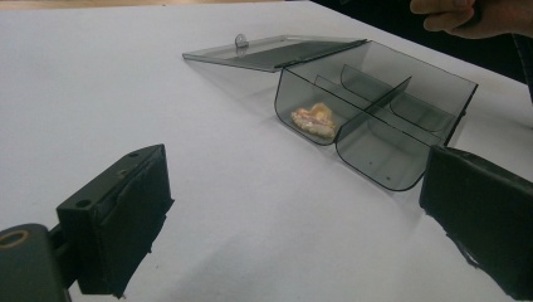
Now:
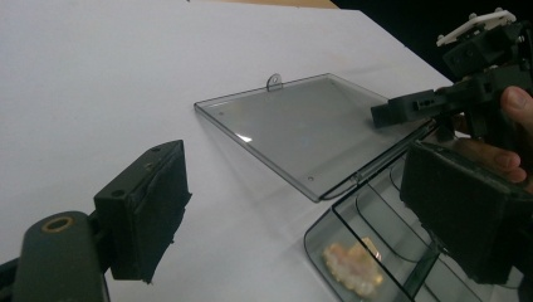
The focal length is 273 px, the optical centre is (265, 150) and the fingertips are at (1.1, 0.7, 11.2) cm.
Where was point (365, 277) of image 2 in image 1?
[323, 123]
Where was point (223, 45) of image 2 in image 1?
[197, 25]
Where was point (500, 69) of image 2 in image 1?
out of view
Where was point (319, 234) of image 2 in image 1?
[284, 99]
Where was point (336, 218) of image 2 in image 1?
[288, 73]
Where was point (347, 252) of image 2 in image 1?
[309, 112]
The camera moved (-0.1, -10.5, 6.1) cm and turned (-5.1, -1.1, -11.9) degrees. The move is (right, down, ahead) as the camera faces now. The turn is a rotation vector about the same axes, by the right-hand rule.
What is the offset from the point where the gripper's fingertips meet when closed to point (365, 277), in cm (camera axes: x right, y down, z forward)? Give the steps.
Same point in image 1: (323, 123)
Lens distortion: small
With the camera's turn undone = (323, 123) rotated by (5.1, 1.1, 11.9) degrees = (336, 112)
Shift in y = 112 - 277 = -165 px
Pixels from centre = 112 - 150 = -38 px
Depth = (focal length * move down - pixels from centre * move ahead) / shift = (273 * (-10.5) - (-38) * 6.1) / (-165) = (-2866.5 - (-231.8)) / (-165) = -2634.7 / (-165) = 16.0 cm
Right of the camera = (x - centre x) * depth / focal length = (365 - 265) * 16.0 / 273 = 5.9 cm
Down from the camera = (y - centre y) * depth / focal length = (277 - 150) * 16.0 / 273 = 7.4 cm
From the fingertips = (right, down, depth) - fingertips = (5.9, 7.4, 16.0) - (1.1, 0.7, 11.2) = (4.8, 6.7, 4.8) cm
Between the fingers? no
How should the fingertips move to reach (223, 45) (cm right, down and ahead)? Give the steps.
Same point in image 1: (197, 25)
Lens distortion: small
With the camera's turn undone = (197, 25) rotated by (5.1, 1.1, 11.9) degrees = (230, -17)
Shift in y = -17 - 45 = -62 px
Pixels from centre = -17 - 150 = -167 px
Depth = (focal length * move down - pixels from centre * move ahead) / shift = (273 * (-10.5) - (-167) * 6.1) / (-62) = (-2866.5 - (-1018.7)) / (-62) = -1847.8 / (-62) = 29.8 cm
Right of the camera = (x - centre x) * depth / focal length = (223 - 265) * 29.8 / 273 = -4.6 cm
Down from the camera = (y - centre y) * depth / focal length = (45 - 150) * 29.8 / 273 = -11.5 cm
From the fingertips = (right, down, depth) - fingertips = (-4.6, -11.5, 29.8) - (1.1, 0.7, 11.2) = (-5.7, -12.2, 18.6) cm
Between the fingers? no
